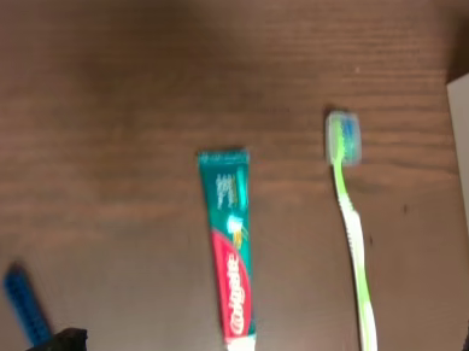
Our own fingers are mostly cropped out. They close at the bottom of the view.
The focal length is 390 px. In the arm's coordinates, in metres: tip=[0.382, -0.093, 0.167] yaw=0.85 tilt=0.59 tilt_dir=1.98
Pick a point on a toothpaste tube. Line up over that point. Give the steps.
Toothpaste tube: pixel (223, 165)
Where the gripper would land: (194, 275)
Gap right in the picture ≈ 0.016 m
Gap up in the picture ≈ 0.074 m
Picture right, in the arm's axes = (cos(yaw), sin(yaw)) = (cos(0.85), sin(0.85)) = (0.660, 0.751)
Picture up, in the arm's axes = (-sin(yaw), cos(yaw)) = (-0.751, 0.660)
Move = gap right × picture right + gap up × picture up = 0.016 × (0.660, 0.751) + 0.074 × (-0.751, 0.660) = (-0.045, 0.061) m
Target = tip + move = (0.382, -0.093) + (-0.045, 0.061) = (0.337, -0.032) m
Length of the move = √((-0.045)² + 0.061²) = 0.076 m
Lined up before the move (within 0.02 m)? 0.076 ≥ 0.02, so no
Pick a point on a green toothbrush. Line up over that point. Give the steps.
Green toothbrush: pixel (344, 140)
Where the gripper would land: (194, 275)
Gap right in the picture ≈ 0.100 m
Gap up in the picture ≈ 0.096 m
Picture right, in the arm's axes = (cos(yaw), sin(yaw)) = (cos(0.85), sin(0.85)) = (0.660, 0.751)
Picture up, in the arm's axes = (-sin(yaw), cos(yaw)) = (-0.751, 0.660)
Move = gap right × picture right + gap up × picture up = 0.100 × (0.660, 0.751) + 0.096 × (-0.751, 0.660) = (-0.006, 0.138) m
Target = tip + move = (0.382, -0.093) + (-0.006, 0.138) = (0.376, 0.045) m
Length of the move = √((-0.006)² + 0.138²) = 0.138 m
Lined up before the move (within 0.02 m)? 0.138 ≥ 0.02, so no
